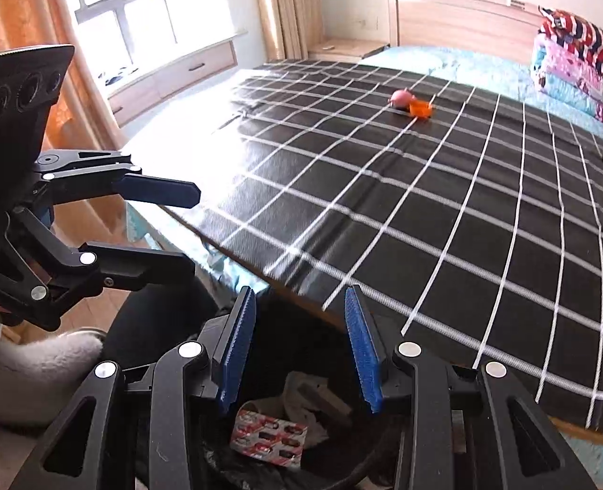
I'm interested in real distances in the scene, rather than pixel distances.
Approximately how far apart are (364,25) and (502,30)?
3.391 feet

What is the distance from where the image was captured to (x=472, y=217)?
19.7 centimetres

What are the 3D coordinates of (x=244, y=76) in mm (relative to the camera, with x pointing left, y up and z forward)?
(122, 351, 528)

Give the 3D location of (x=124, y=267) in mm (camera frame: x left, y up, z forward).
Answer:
(75, -10, 107)

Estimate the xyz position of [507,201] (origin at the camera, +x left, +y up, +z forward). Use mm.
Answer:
(-178, 35, 204)

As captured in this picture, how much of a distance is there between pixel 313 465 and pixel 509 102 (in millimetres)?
593

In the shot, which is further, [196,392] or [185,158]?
[185,158]

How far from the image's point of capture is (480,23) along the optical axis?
1.150 meters

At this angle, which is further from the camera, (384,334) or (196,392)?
(384,334)

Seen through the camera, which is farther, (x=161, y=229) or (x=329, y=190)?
(x=161, y=229)

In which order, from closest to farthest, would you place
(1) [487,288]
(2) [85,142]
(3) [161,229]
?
(1) [487,288], (3) [161,229], (2) [85,142]

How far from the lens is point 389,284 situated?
6.80 inches

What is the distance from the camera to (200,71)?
1.369 m

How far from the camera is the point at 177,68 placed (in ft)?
4.130

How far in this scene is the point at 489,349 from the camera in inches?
5.22

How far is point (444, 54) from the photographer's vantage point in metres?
1.343

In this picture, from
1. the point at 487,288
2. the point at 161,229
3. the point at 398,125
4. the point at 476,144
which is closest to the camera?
the point at 487,288

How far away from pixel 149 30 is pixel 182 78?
0.808 metres

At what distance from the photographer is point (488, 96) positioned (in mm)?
365

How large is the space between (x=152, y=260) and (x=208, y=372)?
0.203 ft

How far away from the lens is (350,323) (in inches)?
4.11

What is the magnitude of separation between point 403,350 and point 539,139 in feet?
1.258

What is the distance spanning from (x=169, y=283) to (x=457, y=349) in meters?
0.152
